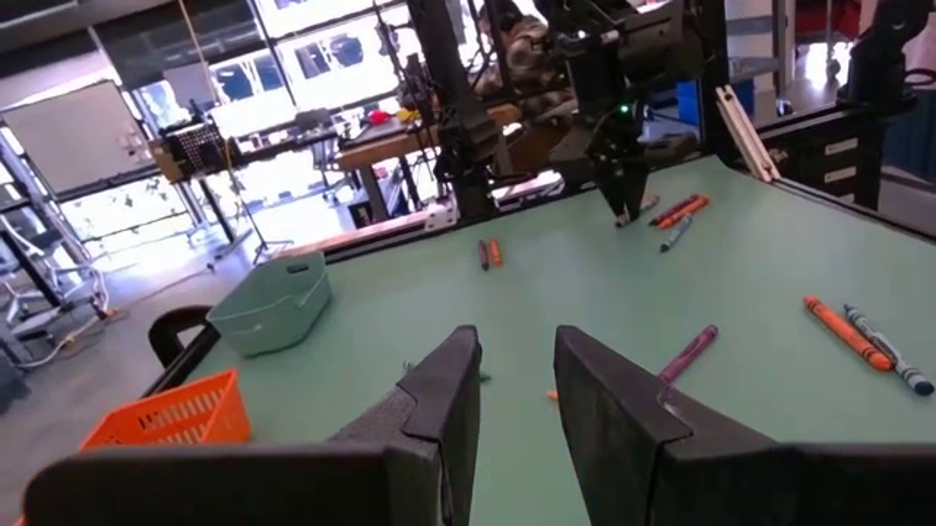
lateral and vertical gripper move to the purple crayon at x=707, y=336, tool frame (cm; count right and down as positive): [17, 12]
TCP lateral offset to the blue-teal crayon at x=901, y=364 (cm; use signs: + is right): 26
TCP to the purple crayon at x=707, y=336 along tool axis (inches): 9
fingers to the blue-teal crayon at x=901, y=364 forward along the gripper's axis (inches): 6
